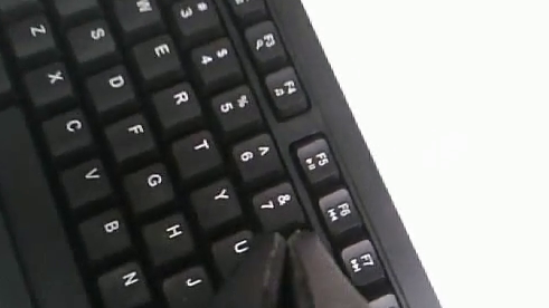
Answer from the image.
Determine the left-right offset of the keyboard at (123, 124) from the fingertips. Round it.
5 centimetres to the left.
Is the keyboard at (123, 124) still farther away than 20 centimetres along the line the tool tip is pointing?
No.
